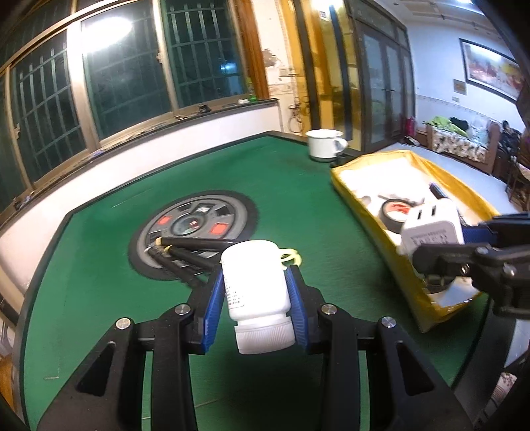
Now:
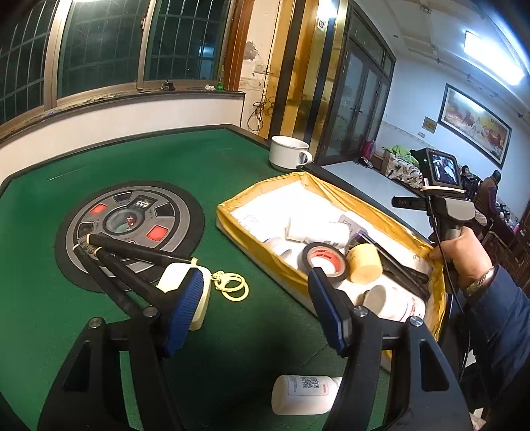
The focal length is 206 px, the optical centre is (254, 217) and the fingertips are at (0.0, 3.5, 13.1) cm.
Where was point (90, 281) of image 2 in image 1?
[163, 273]
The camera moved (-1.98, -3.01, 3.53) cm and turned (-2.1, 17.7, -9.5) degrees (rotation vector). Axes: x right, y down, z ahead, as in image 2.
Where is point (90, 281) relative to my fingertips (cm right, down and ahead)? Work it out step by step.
Same point in image 1: (163, 273)
Lens distortion: too large to triangulate
Depth by eye ≈ 15.8 cm
Right of the camera ≈ -17.5 cm
Down from the camera ≈ 6.8 cm
From the fingertips = (right, down, depth) - fingertips = (-17.5, 6.8, 15.8) - (0.0, 3.5, 13.1) = (-17.5, 3.3, 2.7) cm
Is that point where the fingertips would close? no
